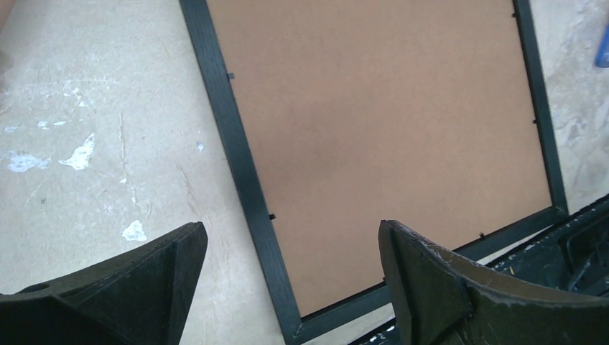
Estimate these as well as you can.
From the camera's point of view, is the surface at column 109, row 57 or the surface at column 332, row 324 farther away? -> The surface at column 332, row 324.
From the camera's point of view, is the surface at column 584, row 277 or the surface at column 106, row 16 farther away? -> The surface at column 584, row 277.
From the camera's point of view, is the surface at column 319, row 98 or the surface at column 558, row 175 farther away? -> The surface at column 558, row 175.
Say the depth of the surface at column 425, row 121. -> Maybe 29.9 cm.
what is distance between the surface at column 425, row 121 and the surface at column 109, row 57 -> That's roughly 27.7 cm.
